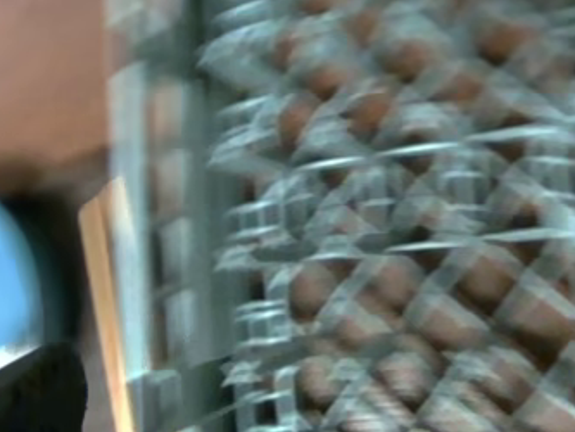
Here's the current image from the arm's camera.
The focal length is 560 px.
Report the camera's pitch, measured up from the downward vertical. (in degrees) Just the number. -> 26
